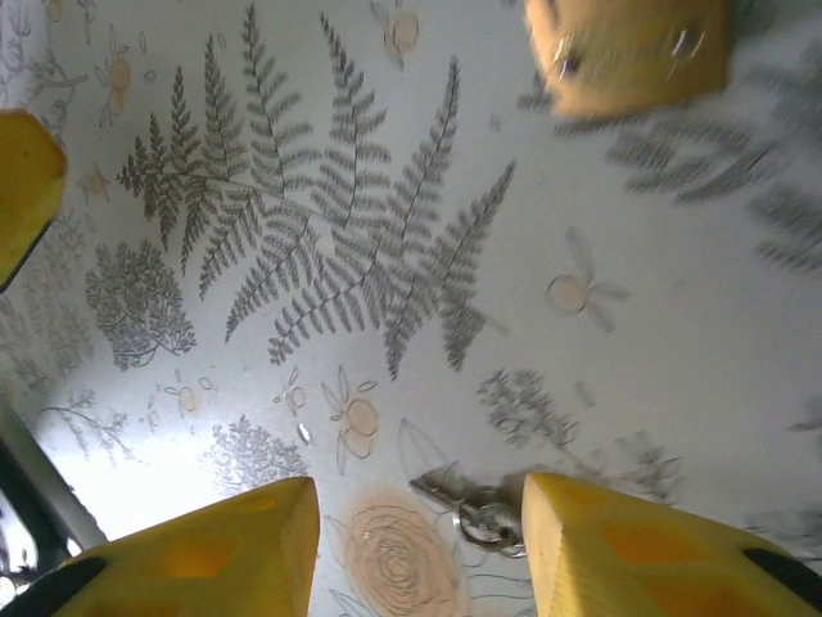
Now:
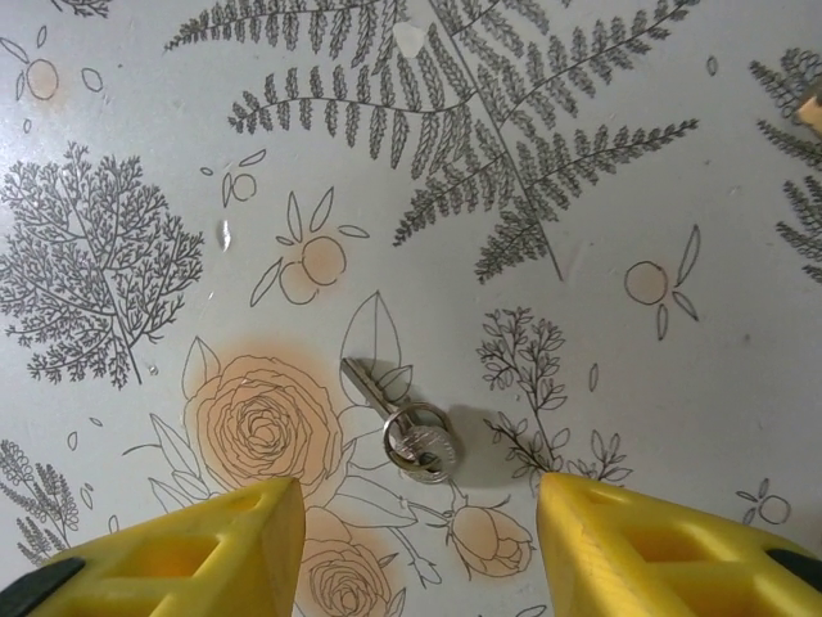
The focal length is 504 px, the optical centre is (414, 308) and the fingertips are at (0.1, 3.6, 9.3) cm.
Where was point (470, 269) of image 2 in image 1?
[446, 365]
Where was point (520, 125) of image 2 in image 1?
[413, 248]
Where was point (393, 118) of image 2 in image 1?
[345, 299]
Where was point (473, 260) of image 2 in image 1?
[444, 358]
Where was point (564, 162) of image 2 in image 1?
[453, 252]
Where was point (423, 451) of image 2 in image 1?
[500, 529]
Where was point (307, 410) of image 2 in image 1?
[414, 536]
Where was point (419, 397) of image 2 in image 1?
[473, 484]
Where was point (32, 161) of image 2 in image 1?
[202, 449]
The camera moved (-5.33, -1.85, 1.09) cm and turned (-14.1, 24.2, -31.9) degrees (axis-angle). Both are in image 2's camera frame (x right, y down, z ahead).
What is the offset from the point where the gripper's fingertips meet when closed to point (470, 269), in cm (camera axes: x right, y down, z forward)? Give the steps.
In image 1: (446, 365)
Lens distortion: small
With the camera's turn undone = (446, 365) rotated by (14.1, -24.2, 31.9) degrees = (233, 191)
Shift in x = 233 - 470 = -237 px
Pixels from centre = 233 - 414 = -181 px
Depth = (focal length · move right - pixels from centre · move ahead) / shift = (504 · (-5.33) - (-181) · 1.09) / (-237) = (-2686.32 - (-197.29)) / (-237) = -2489.03 / (-237) = 10.5 cm
Right of the camera = (x - centre x) · depth / focal length = (470 - 414) · 10.5 / 504 = 1.2 cm
Down from the camera = (y - centre y) · depth / focal length = (269 - 308) · 10.5 / 504 = -0.8 cm
Offset = (right, down, depth) - fingertips = (1.2, -0.8, 10.5) - (0.1, 3.6, 9.3) = (1.1, -4.4, 1.2) cm
Between the fingers? no
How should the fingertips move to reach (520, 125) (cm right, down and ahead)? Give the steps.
In image 1: (413, 248)
Lens distortion: small
With the camera's turn undone = (413, 248) rotated by (14.1, -24.2, 31.9) degrees = (267, 56)
Shift in x = 267 - 520 = -253 px
Pixels from centre = 267 - 414 = -147 px
Depth = (focal length · move right - pixels from centre · move ahead) / shift = (504 · (-5.33) - (-147) · 1.09) / (-253) = (-2686.32 - (-160.23)) / (-253) = -2526.09 / (-253) = 10.0 cm
Right of the camera = (x - centre x) · depth / focal length = (520 - 414) · 10.0 / 504 = 2.1 cm
Down from the camera = (y - centre y) · depth / focal length = (125 - 308) · 10.0 / 504 = -3.6 cm
Offset = (right, down, depth) - fingertips = (2.1, -3.6, 10.0) - (0.1, 3.6, 9.3) = (2.0, -7.2, 0.7) cm
Between the fingers? no
